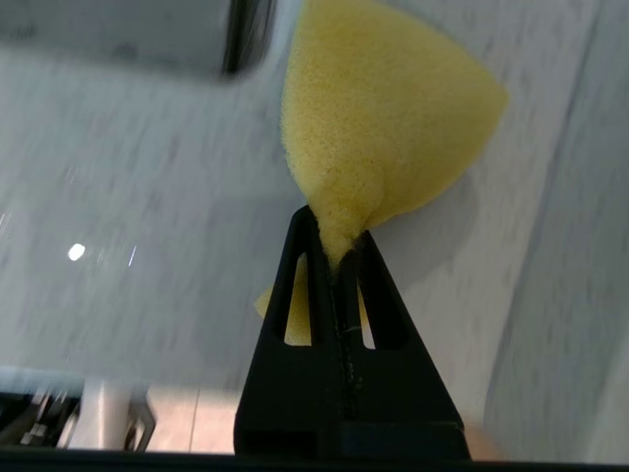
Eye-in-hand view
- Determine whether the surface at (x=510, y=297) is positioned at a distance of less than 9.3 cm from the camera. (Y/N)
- N
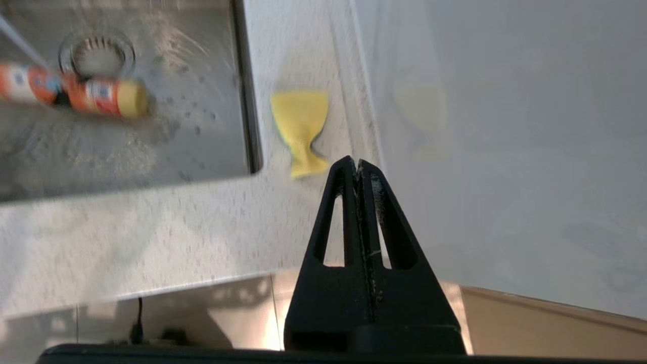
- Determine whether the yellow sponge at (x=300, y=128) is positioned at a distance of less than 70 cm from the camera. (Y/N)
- Y
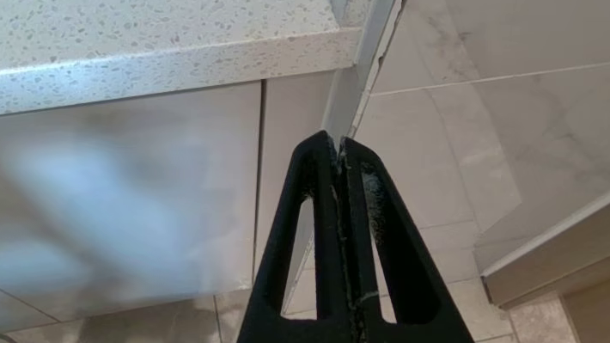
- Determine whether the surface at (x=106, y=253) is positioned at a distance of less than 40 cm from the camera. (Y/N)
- N
